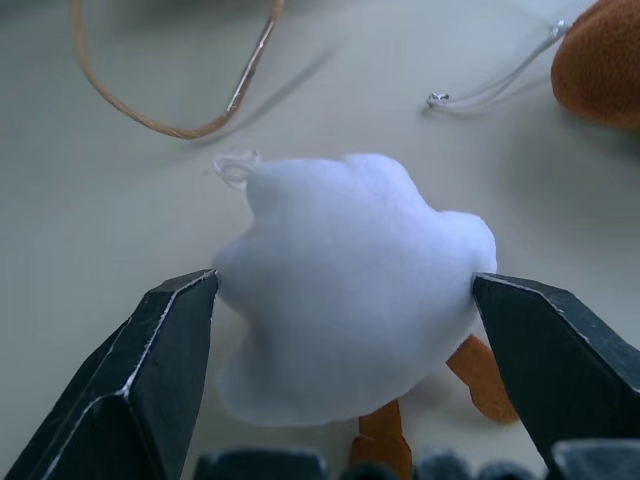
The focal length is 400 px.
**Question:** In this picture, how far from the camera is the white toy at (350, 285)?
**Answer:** around 3.5 inches

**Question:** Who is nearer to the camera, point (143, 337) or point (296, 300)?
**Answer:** point (143, 337)

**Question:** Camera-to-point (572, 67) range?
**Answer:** around 5.5 inches

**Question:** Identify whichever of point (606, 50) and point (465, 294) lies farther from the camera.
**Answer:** point (606, 50)

